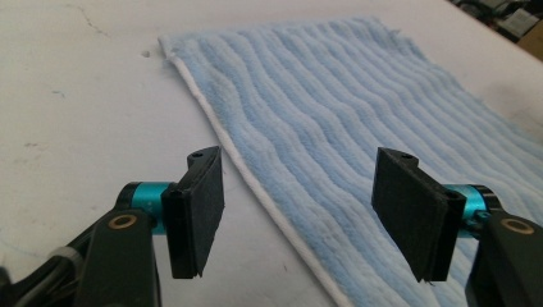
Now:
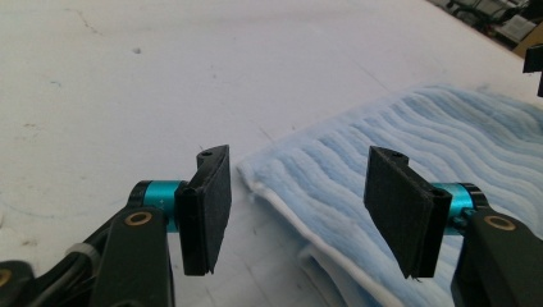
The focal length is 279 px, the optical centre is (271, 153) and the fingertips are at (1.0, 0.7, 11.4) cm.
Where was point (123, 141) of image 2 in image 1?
[134, 161]
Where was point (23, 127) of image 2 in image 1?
[24, 147]
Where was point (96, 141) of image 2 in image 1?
[105, 162]
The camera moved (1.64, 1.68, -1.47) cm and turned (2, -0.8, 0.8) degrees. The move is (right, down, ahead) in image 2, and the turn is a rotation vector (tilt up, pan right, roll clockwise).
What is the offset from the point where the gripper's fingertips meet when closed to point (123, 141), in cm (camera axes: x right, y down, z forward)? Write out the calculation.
Same point in image 1: (134, 161)
Lens distortion: small
Corrected for the turn = (134, 161) rotated by (-2, 0.8, -0.8) degrees = (139, 173)
Parallax in y = 173 − 141 = 32 px
Pixels from centre = 173 − 153 = 20 px
Depth = (focal length × move down − pixels from centre × move ahead) / parallax = (279 × 1.68 − 20 × (-1.47)) / 32 = (468.72 − (-29.4)) / 32 = 498.12 / 32 = 15.6 cm
Right of the camera = (x − centre x) × depth / focal length = (123 − 271) × 15.6 / 279 = -8.3 cm
Down from the camera = (y − centre y) × depth / focal length = (141 − 153) × 15.6 / 279 = -0.7 cm
Offset = (right, down, depth) − fingertips = (-8.3, -0.7, 15.6) − (1.0, 0.7, 11.4) = (-9.3, -1.4, 4.2) cm
Between the fingers? no
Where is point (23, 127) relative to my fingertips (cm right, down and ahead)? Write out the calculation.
Same point in image 1: (24, 147)
Lens distortion: small
Corrected for the turn = (24, 147) rotated by (-2, 0.8, -0.8) degrees = (31, 160)
Parallax in y = 160 − 127 = 33 px
Pixels from centre = 160 − 153 = 7 px
Depth = (focal length × move down − pixels from centre × move ahead) / parallax = (279 × 1.68 − 7 × (-1.47)) / 33 = (468.72 − (-10.29)) / 33 = 479.01 / 33 = 14.5 cm
Right of the camera = (x − centre x) × depth / focal length = (23 − 271) × 14.5 / 279 = -12.9 cm
Down from the camera = (y − centre y) × depth / focal length = (127 − 153) × 14.5 / 279 = -1.4 cm
Offset = (right, down, depth) − fingertips = (-12.9, -1.4, 14.5) − (1.0, 0.7, 11.4) = (-13.9, -2.1, 3.1) cm
Between the fingers? no
